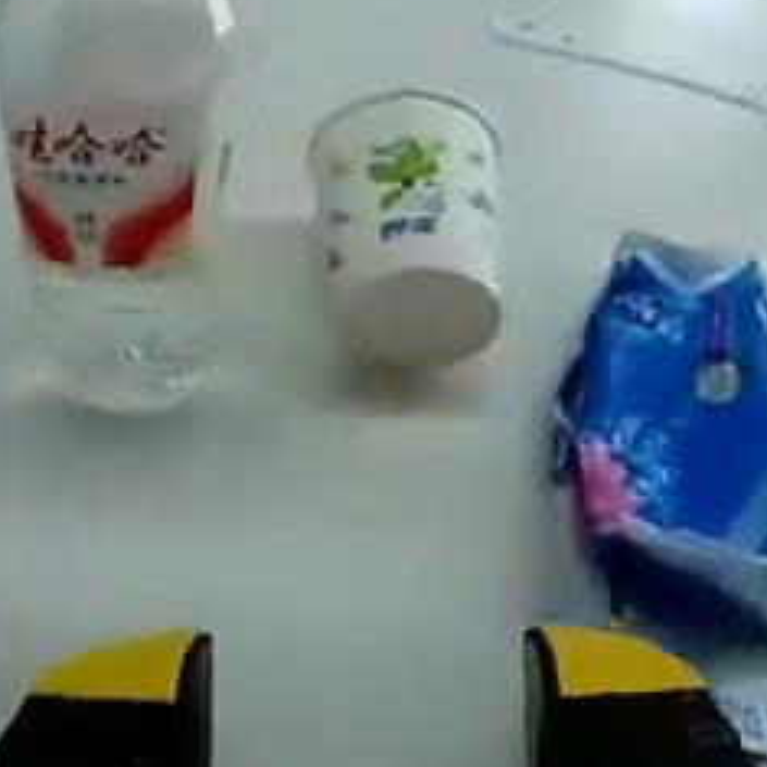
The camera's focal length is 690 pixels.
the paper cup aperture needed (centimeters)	5.4
